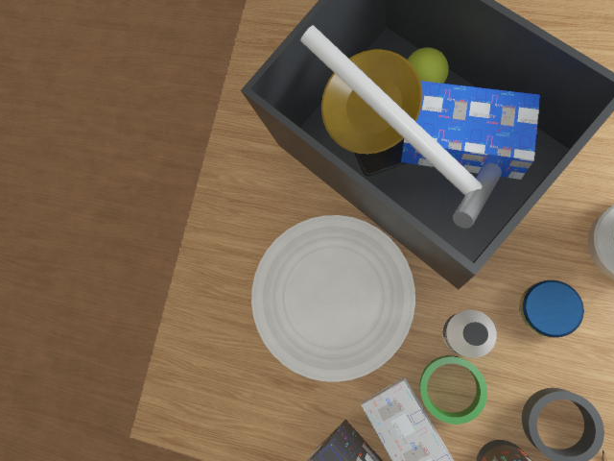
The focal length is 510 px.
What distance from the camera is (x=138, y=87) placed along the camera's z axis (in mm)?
1899

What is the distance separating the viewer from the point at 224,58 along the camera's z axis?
1.85m

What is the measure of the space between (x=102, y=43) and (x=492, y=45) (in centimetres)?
167.9

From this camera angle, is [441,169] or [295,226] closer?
[441,169]

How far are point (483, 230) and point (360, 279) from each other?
21.4 centimetres

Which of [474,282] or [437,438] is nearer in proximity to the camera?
[437,438]

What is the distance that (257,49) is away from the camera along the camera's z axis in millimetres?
976

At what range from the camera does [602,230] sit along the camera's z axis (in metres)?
0.77

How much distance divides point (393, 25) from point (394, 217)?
413mm

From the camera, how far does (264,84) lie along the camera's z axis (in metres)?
0.74

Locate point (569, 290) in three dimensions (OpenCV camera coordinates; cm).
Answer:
(38.8, 8.9, 75.8)

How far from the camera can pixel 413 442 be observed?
73.1 cm

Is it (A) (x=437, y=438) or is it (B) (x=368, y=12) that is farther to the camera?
(B) (x=368, y=12)

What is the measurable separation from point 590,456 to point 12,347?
1791 mm

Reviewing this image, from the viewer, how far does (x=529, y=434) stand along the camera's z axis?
0.73m

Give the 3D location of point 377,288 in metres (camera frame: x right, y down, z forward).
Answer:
(0.116, 0.095, 0.843)

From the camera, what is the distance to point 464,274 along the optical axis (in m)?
0.66
